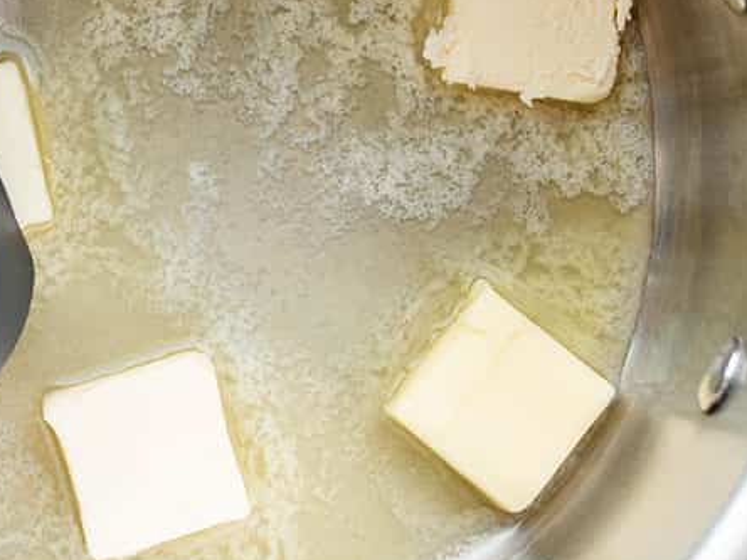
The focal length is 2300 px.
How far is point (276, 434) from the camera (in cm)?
47.9
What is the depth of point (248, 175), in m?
0.48
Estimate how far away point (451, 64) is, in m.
0.48
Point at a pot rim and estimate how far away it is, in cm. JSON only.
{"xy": [736, 515], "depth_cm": 39.4}
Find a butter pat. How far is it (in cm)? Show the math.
Position in the image: (500, 399)
Edges: (446, 328), (554, 471)
Size in the image = √((554 − 446)² + (471 − 328)²) = 179 px
Physical size ≈ 3.7 cm
Distance from the camera = focal length × physical size / size in the image = 2300 × 3.7 / 179 = 47.5 cm
